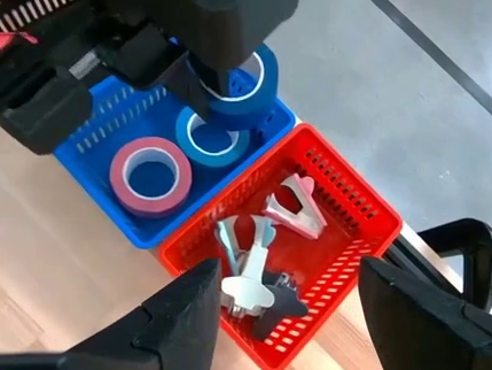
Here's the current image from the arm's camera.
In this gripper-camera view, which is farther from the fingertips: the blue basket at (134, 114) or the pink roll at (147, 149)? The blue basket.
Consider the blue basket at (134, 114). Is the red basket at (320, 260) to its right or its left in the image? Right.
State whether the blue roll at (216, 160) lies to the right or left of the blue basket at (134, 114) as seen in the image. Right.
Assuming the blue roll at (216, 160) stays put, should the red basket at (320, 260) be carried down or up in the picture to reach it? Up.
